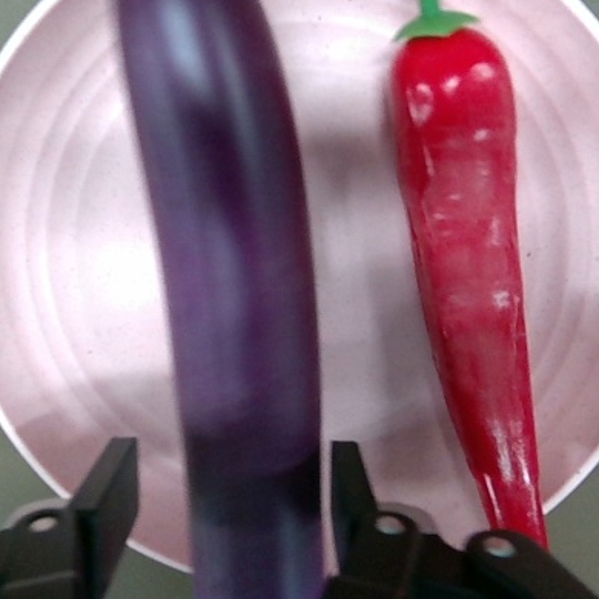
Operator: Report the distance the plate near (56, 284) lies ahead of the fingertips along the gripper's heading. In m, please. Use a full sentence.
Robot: The gripper's remaining advance to be level with the plate near (56, 284) is 0.026 meters.
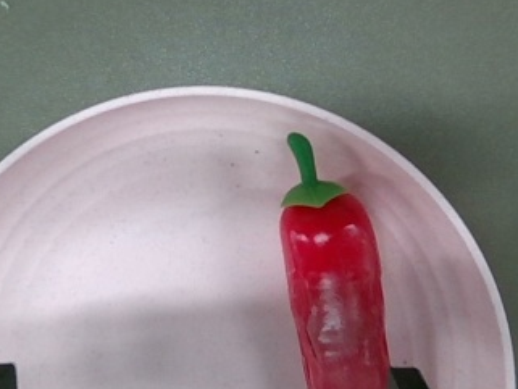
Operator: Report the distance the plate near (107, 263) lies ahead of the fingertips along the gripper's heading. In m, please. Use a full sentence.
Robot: The gripper's remaining advance to be level with the plate near (107, 263) is 0.058 meters.
